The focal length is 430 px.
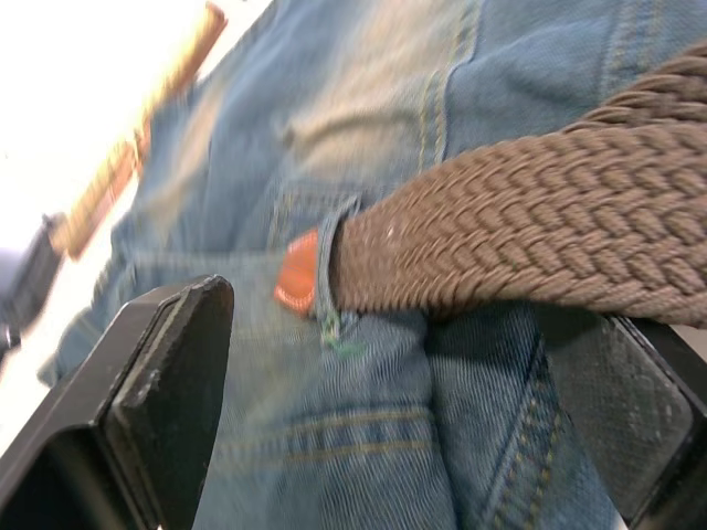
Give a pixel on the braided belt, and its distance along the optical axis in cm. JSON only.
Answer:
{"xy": [531, 237], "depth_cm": 7.4}

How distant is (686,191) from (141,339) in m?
0.084

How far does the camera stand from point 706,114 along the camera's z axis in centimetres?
6.8

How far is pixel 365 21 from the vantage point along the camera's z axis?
0.875ft

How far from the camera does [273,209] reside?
0.230 m

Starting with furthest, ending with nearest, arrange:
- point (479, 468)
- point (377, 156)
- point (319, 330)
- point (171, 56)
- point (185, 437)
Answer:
1. point (171, 56)
2. point (377, 156)
3. point (319, 330)
4. point (479, 468)
5. point (185, 437)

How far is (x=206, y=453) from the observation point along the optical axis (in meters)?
0.077

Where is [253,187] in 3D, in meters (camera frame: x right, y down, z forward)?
(-0.059, -0.045, 0.262)

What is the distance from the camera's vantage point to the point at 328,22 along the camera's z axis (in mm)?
300

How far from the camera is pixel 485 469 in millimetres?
99

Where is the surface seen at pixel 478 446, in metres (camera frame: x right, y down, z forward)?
(0.030, 0.043, 0.101)

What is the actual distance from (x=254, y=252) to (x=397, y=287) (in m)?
0.130

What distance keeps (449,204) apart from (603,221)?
31 mm

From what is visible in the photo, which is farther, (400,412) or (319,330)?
(319,330)

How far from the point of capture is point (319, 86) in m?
0.271

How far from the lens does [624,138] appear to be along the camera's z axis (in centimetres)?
7.0

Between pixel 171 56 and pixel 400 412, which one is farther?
pixel 171 56

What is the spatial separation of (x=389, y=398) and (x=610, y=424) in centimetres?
5.1
